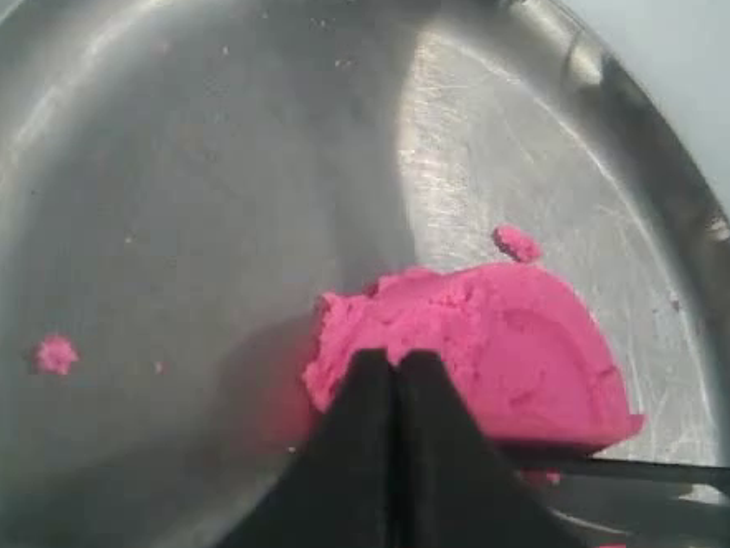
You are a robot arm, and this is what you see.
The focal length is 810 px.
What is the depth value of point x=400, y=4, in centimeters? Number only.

23.1

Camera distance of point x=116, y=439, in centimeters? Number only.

15.4

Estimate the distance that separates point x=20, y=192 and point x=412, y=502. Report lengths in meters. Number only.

0.105

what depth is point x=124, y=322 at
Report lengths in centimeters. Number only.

16.0

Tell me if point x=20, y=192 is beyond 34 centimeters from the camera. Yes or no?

no

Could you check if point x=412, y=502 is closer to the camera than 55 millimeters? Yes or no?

no

